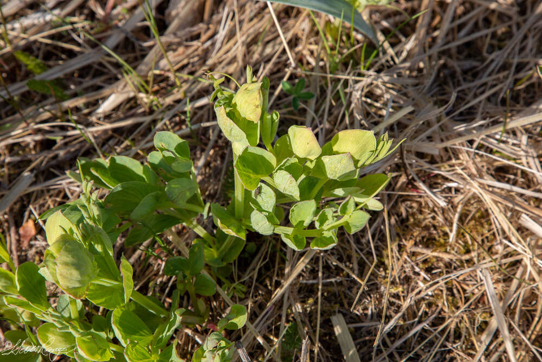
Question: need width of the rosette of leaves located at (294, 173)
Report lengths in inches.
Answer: Looks like 5.2 inches.

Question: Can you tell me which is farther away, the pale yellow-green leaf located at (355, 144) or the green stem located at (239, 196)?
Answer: That's the green stem.

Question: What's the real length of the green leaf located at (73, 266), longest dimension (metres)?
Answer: 0.037 metres or so.

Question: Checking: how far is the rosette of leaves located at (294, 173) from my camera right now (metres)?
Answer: It's 0.339 metres away.

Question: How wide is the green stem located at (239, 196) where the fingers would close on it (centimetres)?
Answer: Around 0.7 centimetres across.

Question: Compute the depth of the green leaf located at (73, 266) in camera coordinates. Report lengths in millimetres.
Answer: The camera is 298 millimetres from the green leaf located at (73, 266).

